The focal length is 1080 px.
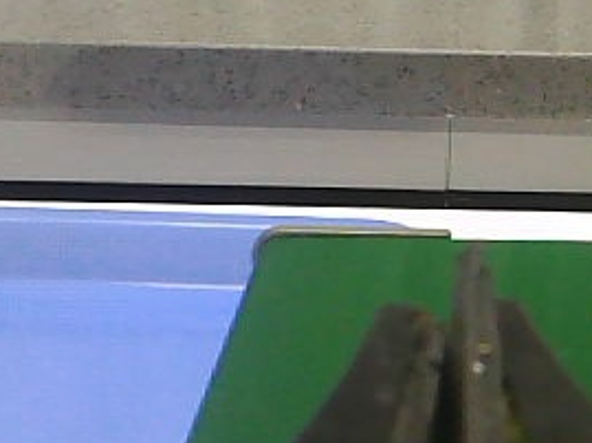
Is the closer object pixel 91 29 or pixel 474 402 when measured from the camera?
pixel 474 402

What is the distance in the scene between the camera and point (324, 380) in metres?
0.362

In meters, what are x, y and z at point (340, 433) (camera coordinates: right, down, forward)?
(0.004, 0.017, 0.091)

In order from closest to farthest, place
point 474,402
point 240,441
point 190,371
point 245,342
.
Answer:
point 474,402 → point 240,441 → point 245,342 → point 190,371

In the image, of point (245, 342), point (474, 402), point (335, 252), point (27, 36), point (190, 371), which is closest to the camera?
point (474, 402)

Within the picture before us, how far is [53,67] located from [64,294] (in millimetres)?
137

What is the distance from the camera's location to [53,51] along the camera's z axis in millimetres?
606

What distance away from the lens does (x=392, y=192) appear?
62.9cm

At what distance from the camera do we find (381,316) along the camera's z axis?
4.45 inches

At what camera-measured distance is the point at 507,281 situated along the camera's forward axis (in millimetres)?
410

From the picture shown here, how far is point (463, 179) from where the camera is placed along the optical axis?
2.024ft

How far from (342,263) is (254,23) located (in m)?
0.246

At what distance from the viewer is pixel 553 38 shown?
1.965 feet

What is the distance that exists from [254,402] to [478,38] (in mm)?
317

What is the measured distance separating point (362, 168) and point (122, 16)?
168mm

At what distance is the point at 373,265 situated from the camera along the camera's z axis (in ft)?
1.400

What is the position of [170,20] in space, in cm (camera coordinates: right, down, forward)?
(-7.3, -11.7, 63.8)

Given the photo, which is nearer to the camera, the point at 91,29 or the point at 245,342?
the point at 245,342

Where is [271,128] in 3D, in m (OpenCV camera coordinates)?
(-0.014, -0.052, 0.617)

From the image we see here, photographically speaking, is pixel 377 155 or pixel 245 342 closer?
pixel 245 342

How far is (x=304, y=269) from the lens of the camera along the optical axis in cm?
42.6

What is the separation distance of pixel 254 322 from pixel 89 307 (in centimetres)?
16.3
